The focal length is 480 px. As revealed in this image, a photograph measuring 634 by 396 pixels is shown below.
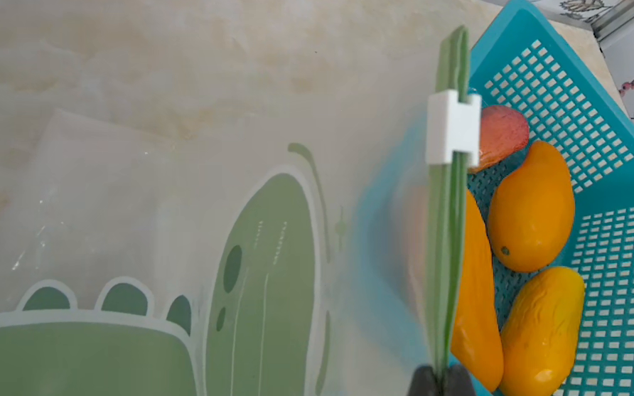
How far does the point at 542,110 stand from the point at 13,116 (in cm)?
44.8

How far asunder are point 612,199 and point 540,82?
14.8 cm

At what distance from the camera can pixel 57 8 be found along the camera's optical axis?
1.138ft

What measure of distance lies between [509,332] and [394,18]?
12.28 inches

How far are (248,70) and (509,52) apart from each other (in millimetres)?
265

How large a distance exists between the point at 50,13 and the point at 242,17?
0.407ft

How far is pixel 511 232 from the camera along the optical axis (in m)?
0.399

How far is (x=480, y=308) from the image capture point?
340 millimetres

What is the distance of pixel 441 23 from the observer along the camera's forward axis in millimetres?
525

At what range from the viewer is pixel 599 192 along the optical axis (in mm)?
489

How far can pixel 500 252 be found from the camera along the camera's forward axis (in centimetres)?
40.7

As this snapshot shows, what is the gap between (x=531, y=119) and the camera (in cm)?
49.7

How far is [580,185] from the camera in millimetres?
504

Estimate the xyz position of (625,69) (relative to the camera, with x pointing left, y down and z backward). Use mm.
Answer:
(-553, -212, -739)

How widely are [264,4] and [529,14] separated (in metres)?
0.254

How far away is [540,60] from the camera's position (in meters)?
0.459

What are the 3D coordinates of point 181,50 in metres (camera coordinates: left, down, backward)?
(0.093, -0.103, -0.373)

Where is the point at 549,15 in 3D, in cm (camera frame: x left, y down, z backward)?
(-39.0, -28.7, -71.6)
